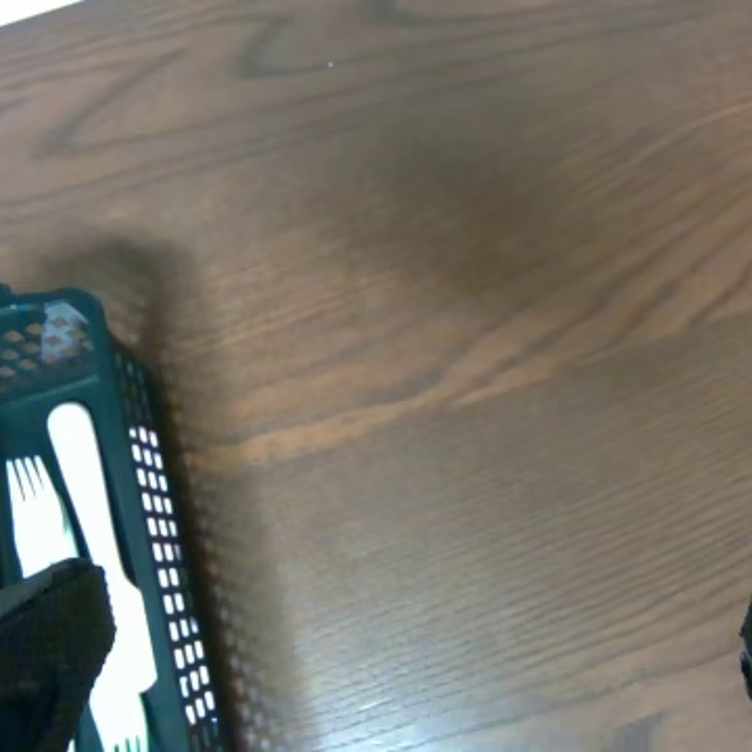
Tell me the gap between the fingertips and the fork at pixel column 44, row 539.
(A) 747 mm (B) 340 mm (C) 154 mm (D) 70 mm

B

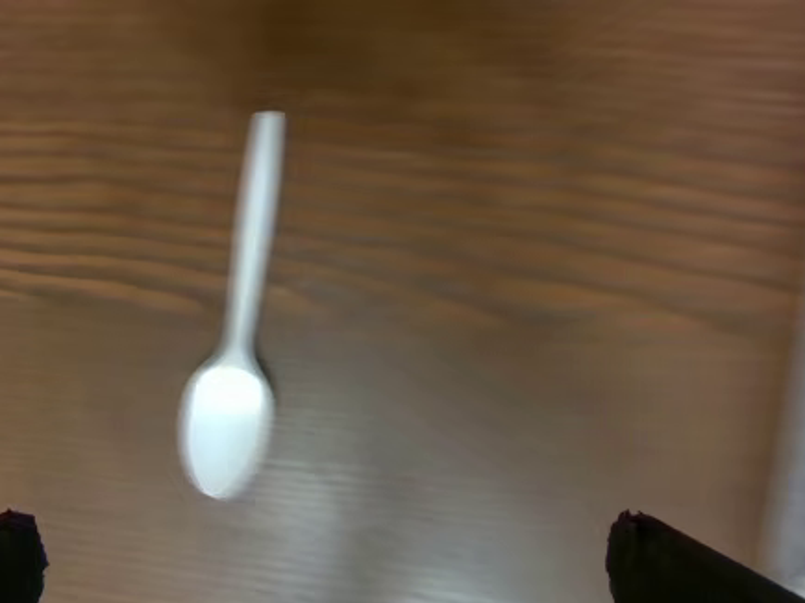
Tell me the gap between the fingertips and the white spoon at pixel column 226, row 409.
(A) 178 mm (B) 339 mm

A

